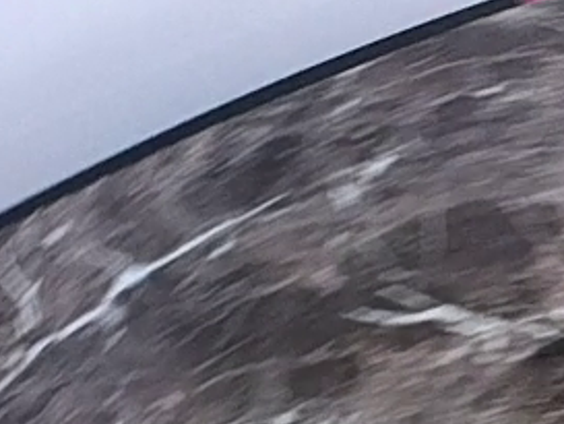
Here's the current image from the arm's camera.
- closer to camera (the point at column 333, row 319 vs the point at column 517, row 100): The point at column 333, row 319
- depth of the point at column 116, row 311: 40.1 centimetres
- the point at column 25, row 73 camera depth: 41.9 centimetres
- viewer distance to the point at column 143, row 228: 43.3 centimetres
